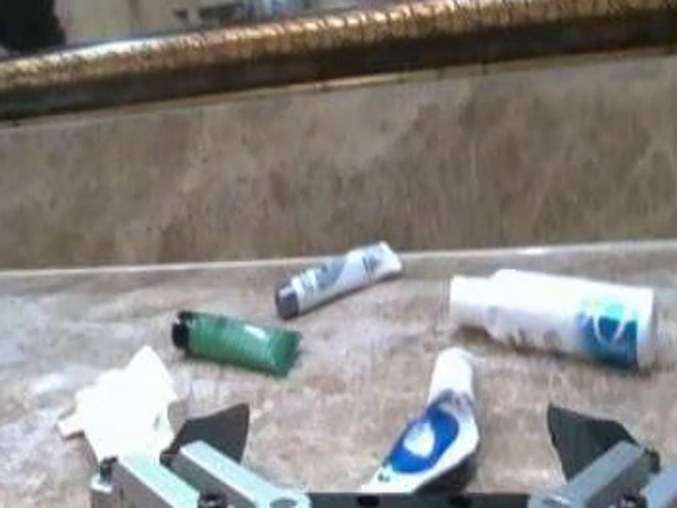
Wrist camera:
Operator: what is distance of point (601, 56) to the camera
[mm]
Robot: About 511 mm.
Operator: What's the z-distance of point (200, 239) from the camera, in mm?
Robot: About 652 mm.
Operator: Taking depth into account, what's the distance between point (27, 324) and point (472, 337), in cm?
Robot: About 41.5 cm.
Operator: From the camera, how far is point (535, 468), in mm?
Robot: About 345 mm.
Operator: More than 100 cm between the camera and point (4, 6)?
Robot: Yes.
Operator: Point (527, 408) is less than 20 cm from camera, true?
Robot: No.
